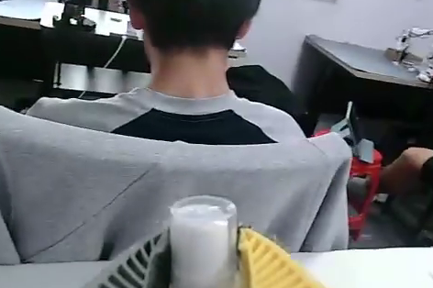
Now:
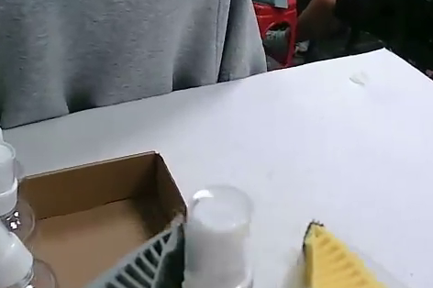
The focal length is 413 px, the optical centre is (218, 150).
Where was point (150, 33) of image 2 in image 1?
[254, 208]
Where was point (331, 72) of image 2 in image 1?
[413, 265]
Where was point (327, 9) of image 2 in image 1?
[411, 170]
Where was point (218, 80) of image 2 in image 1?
[300, 250]
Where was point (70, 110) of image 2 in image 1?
hidden
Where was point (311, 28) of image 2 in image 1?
[393, 183]
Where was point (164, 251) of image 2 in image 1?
on the gripper
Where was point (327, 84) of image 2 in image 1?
[407, 279]
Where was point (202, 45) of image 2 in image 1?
[294, 221]
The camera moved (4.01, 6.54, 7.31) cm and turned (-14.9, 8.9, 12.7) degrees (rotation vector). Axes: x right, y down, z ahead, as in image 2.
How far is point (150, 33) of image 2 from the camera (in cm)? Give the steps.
Same point in image 1: (254, 208)
Lens distortion: small
With the camera's turn undone = (254, 208) rotated by (14.9, -8.9, -12.7) degrees = (190, 98)
Shift in y = 98 - 33 = 65 px
Pixels from centre = 98 - 150 = -52 px
Depth = (focal length * move down - pixels from centre * move ahead) / shift = (413 * 6.54 - (-52) * 7.31) / 65 = (2701.02 - (-380.12)) / 65 = 3081.14 / 65 = 47.4 cm
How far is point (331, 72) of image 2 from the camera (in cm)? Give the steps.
Same point in image 1: (413, 265)
Lens distortion: small
With the camera's turn undone = (413, 265) rotated by (14.9, -8.9, -12.7) degrees = (343, 117)
Shift in y = 117 - 72 = 45 px
Pixels from centre = 117 - 150 = -33 px
Depth = (focal length * move down - pixels from centre * move ahead) / shift = (413 * 6.54 - (-33) * 7.31) / 45 = (2701.02 - (-241.23)) / 45 = 2942.25 / 45 = 65.4 cm
